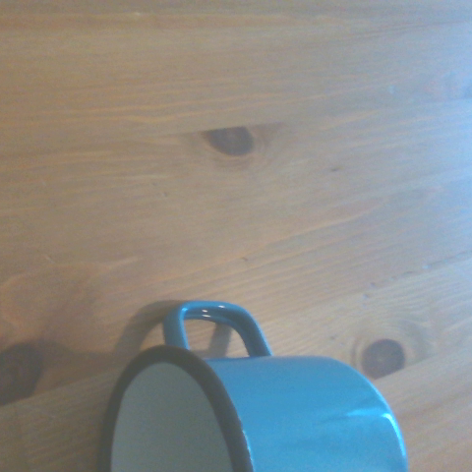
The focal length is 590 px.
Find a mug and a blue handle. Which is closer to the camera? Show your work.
Mug: at (262, 412), depth ≈ 18.3 cm
Blue handle: at (215, 312), depth ≈ 25.5 cm
Comparison: 18.3 < 25.5
Answer: mug
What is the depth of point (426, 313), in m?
0.331
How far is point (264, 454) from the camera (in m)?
0.174
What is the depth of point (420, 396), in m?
0.325
